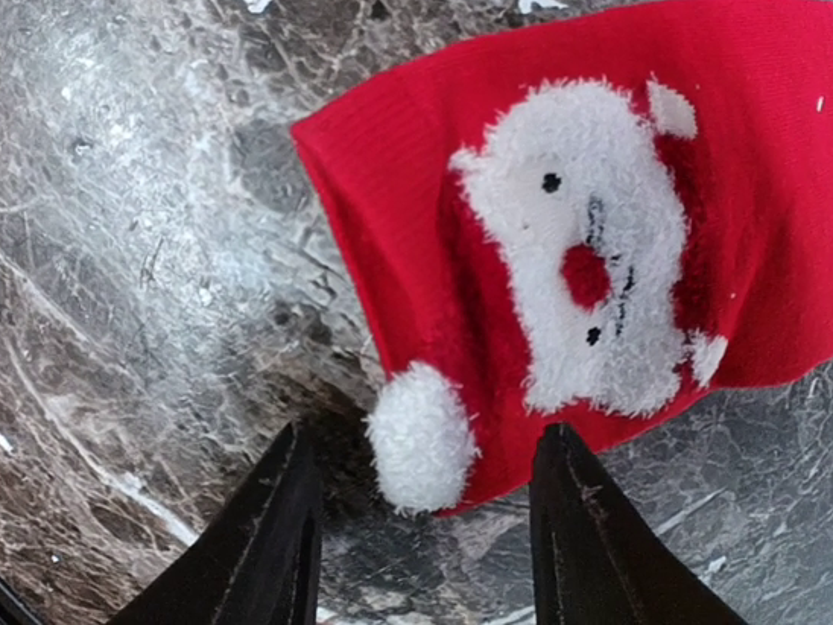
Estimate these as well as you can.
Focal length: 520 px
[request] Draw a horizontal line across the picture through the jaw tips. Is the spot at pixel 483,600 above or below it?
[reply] Below.
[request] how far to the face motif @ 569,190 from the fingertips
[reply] 46 mm.
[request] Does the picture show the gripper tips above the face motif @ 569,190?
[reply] No.
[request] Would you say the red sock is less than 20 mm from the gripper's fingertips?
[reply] No.
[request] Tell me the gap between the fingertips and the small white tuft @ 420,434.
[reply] 9 mm.
